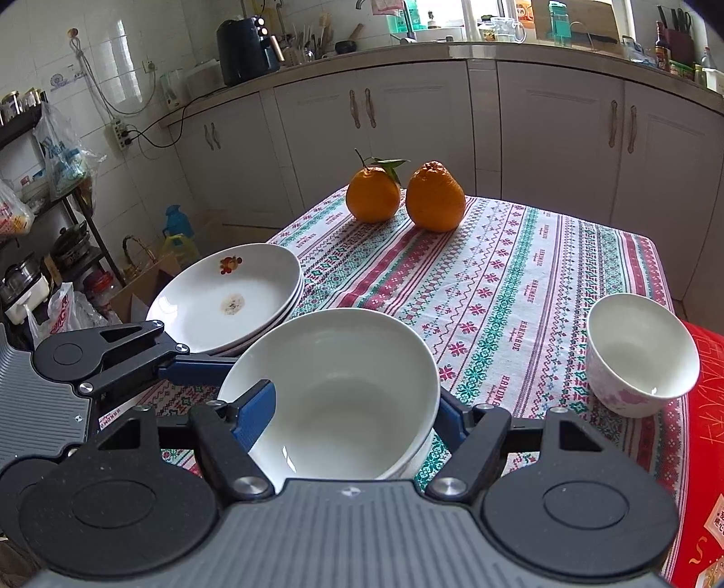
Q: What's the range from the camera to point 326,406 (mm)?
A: Approximately 172 millimeters.
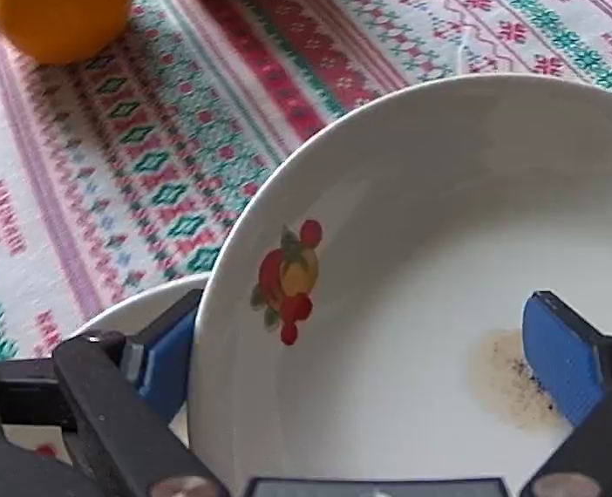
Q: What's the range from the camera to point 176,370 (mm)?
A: Approximately 121 millimeters.
